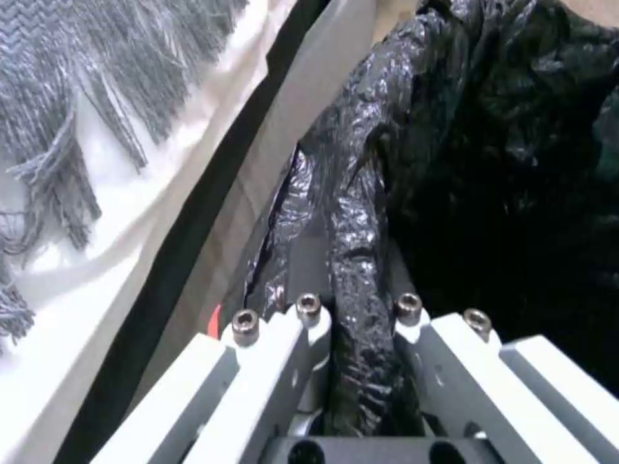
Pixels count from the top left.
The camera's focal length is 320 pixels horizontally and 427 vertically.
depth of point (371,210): 105 millimeters
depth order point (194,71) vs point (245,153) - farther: point (245,153)
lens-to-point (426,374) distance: 86 millimeters
